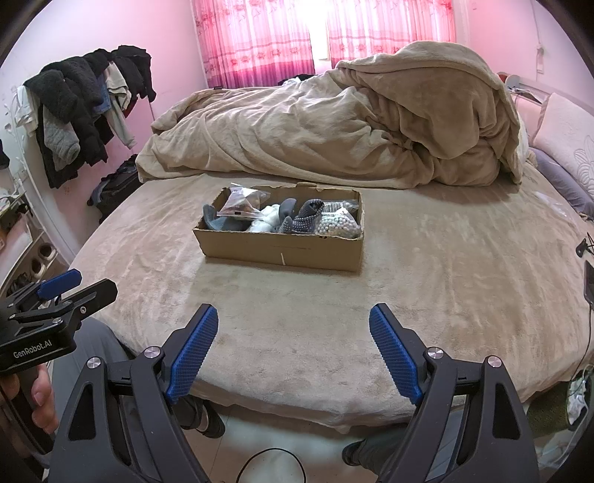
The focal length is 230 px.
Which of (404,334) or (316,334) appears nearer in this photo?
(404,334)

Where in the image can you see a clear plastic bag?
(241, 203)

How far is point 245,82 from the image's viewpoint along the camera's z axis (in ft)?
7.513

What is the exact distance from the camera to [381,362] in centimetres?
23.7

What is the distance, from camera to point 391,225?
0.402 metres

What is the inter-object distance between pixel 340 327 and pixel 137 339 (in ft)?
1.060

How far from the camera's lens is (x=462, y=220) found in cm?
38.8

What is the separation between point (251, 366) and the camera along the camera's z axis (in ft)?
0.831

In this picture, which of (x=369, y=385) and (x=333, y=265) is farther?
(x=333, y=265)

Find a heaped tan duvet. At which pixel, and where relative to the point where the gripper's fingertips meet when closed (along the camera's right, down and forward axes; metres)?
[334, 134], offset (0.089, -0.275, 0.325)

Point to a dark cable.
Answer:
(268,449)

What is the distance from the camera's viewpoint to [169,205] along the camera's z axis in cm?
54.3

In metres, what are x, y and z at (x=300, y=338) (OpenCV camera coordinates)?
(0.009, 0.119, 0.272)

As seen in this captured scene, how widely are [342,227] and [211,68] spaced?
311.7 centimetres

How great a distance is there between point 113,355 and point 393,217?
0.573 m

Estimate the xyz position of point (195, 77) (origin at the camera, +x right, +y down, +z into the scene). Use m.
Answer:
(-1.224, -2.076, 2.118)

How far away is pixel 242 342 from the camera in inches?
10.78

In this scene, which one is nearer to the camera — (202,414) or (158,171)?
(202,414)

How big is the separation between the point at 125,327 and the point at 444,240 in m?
0.591

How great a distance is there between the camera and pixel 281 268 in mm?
348
